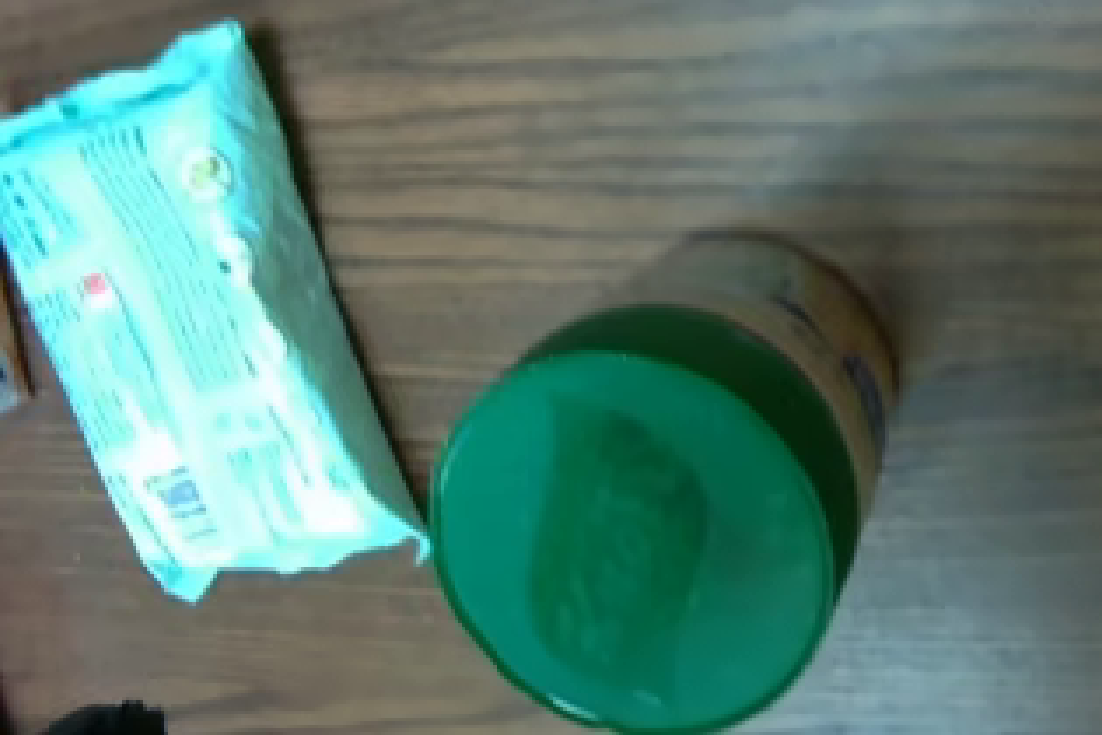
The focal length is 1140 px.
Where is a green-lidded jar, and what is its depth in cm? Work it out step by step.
Pixel: (655, 477)
Endpoints: (472, 403), (852, 545)
Apparent size = sqrt((852 - 472)^2 + (545 - 403)^2) = 406 px
True size: about 6.1 cm
Depth = focal length * true size / apparent size = 1140 * 6.1 / 406 = 17.1 cm
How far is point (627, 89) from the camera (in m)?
0.237
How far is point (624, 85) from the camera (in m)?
0.237
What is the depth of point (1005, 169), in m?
0.222
